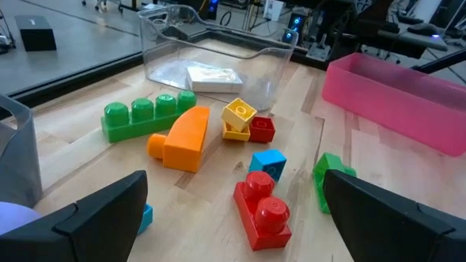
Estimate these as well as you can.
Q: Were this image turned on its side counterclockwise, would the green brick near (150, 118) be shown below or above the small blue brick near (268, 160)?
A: Below
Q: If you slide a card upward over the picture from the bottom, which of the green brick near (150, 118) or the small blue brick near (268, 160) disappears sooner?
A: The small blue brick
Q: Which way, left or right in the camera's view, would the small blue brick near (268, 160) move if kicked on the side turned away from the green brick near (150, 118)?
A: Left
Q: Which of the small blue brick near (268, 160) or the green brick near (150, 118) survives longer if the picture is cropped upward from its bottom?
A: The green brick
